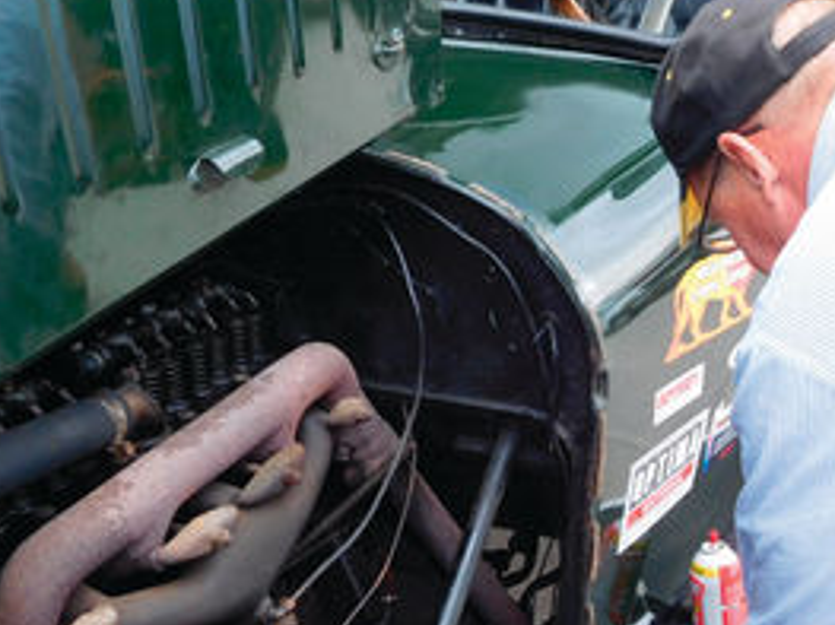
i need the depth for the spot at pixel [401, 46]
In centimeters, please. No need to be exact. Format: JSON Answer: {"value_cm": 154}
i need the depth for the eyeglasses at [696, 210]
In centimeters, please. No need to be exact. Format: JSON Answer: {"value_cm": 169}
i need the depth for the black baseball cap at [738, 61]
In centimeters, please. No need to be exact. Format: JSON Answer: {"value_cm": 138}
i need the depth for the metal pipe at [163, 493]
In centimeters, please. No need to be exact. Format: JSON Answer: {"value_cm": 129}
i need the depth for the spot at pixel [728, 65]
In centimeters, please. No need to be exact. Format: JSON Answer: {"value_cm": 138}
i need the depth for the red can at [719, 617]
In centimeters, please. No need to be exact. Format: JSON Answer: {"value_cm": 188}
